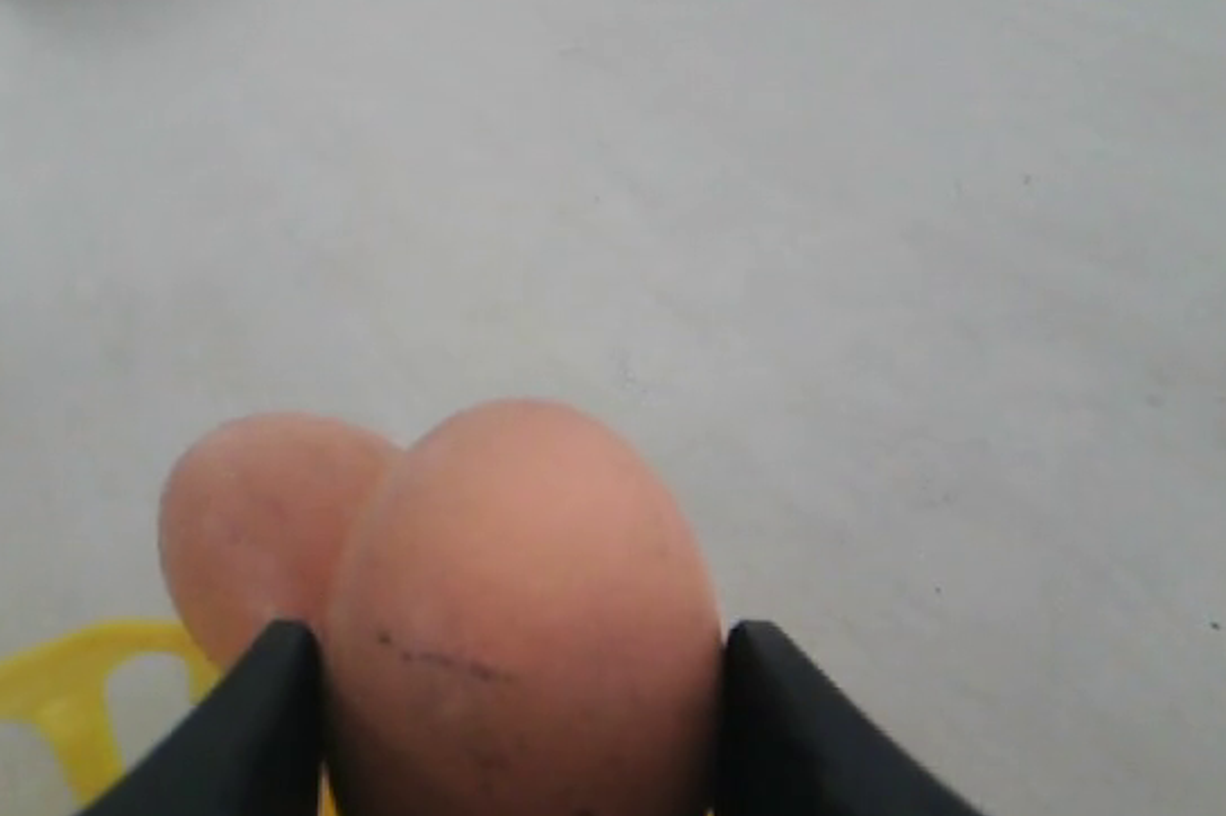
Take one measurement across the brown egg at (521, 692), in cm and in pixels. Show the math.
Real size ≈ 3.7 cm
Edges: (330, 692), (717, 692)
Apparent size = 717 − 330 = 387 px
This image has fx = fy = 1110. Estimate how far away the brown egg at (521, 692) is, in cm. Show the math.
Distance = focal length × real size / apparent size = 1110 × 3.7 / 387 = 10.6 cm
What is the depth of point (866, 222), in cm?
31.6
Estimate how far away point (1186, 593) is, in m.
0.206
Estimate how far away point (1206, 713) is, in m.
0.187
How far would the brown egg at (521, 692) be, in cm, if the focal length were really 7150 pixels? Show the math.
Distance = focal length × real size / apparent size = 7150 × 3.7 / 387 = 68.4 cm
